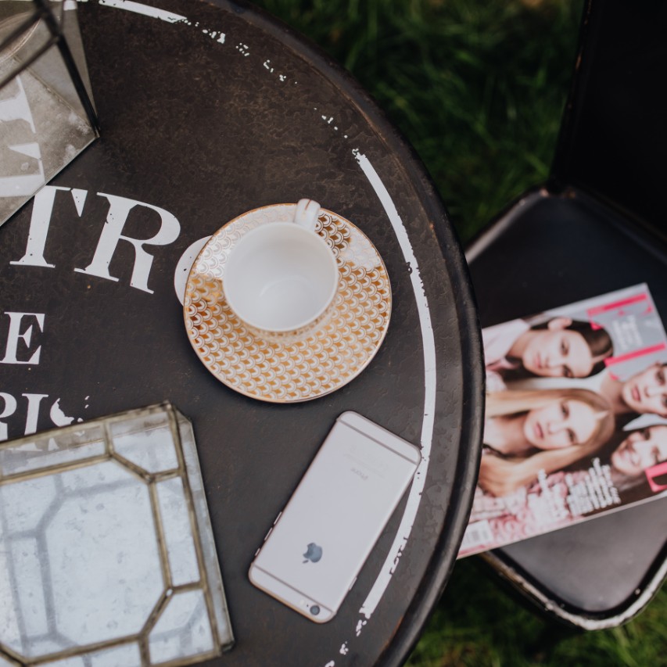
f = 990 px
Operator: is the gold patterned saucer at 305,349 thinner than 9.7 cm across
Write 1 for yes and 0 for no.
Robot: 0
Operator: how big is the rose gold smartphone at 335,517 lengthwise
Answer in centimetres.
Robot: 13.7 cm
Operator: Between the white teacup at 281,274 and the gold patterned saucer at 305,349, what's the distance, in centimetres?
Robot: 5.7 cm
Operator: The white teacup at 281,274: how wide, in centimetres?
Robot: 7.9 cm
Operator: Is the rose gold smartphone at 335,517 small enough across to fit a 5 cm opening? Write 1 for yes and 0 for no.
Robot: 0
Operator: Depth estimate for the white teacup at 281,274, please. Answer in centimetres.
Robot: 70.6 cm
